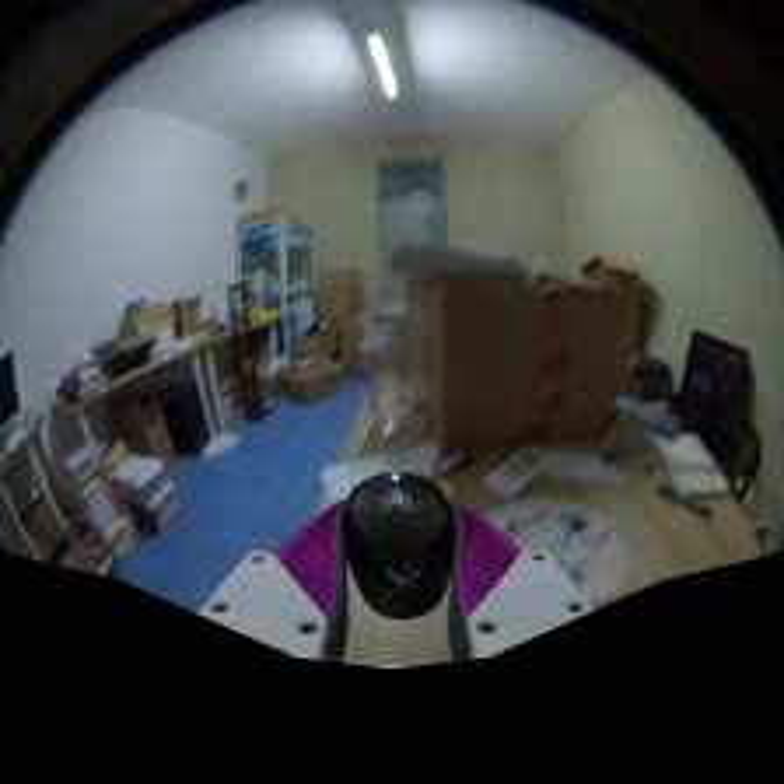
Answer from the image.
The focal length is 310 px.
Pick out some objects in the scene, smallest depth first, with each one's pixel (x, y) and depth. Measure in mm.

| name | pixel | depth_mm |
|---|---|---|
| round white plate | [582, 540] | 317 |
| white paper | [337, 481] | 493 |
| cardboard box | [495, 358] | 502 |
| white paper | [558, 463] | 503 |
| cardboard box | [138, 421] | 1434 |
| cardboard box | [621, 281] | 1676 |
| black computer tower | [183, 414] | 1738 |
| cardboard box | [187, 316] | 1985 |
| cardboard box | [313, 379] | 2623 |
| cardboard box | [313, 344] | 3092 |
| cardboard box | [337, 295] | 3146 |
| cardboard box | [348, 334] | 3201 |

